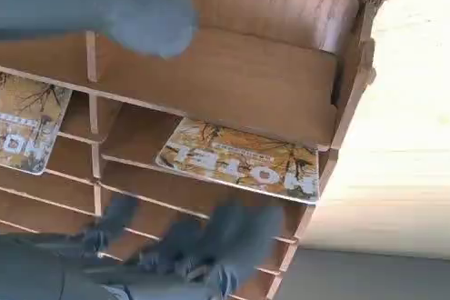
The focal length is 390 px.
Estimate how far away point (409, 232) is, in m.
0.34
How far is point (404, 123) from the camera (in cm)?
24.2
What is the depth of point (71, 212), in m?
0.24
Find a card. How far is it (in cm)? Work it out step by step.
Pixel: (240, 160)
Endpoints: (167, 141), (318, 177)
Size in pixels = √((318 - 167)² + (177 - 141)²) = 155 px
Actual size ≈ 5.5 cm
Depth = focal length × actual size / size in pixels = 390 × 5.5 / 155 = 13.8 cm
